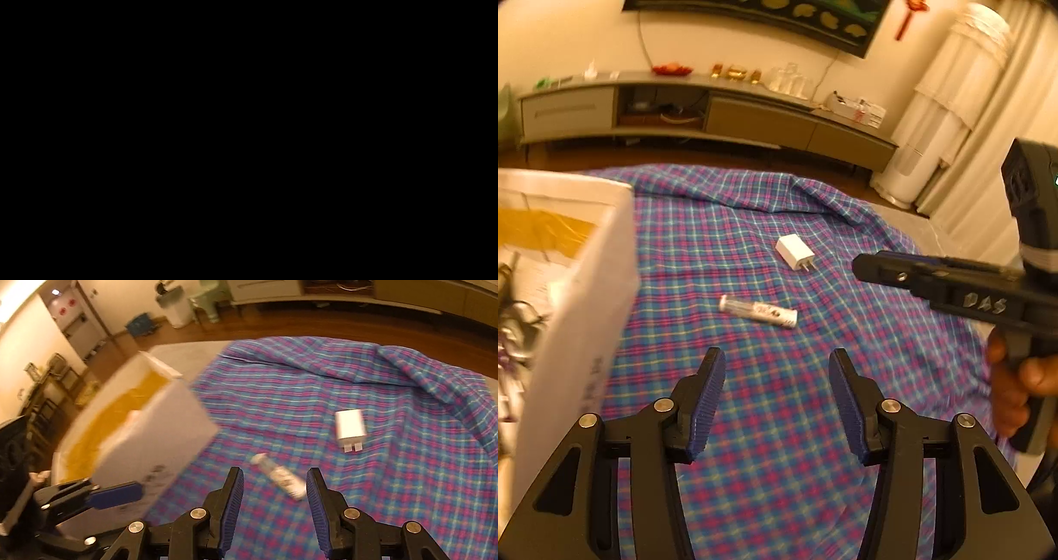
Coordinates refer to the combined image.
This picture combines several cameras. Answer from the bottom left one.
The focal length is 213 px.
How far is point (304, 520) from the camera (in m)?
0.21
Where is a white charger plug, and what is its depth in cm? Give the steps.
Position in the image: (350, 426)
Edge pixels: (348, 409), (353, 452)
Span in pixels = sqrt((353 - 348)^2 + (452 - 409)^2) = 43 px
Actual span: about 5.2 cm
Depth = focal length * actual span / span in pixels = 213 * 5.2 / 43 = 25.8 cm
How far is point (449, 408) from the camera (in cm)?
20.9
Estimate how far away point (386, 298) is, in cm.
95.7
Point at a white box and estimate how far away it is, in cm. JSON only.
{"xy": [154, 433], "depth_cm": 23.2}
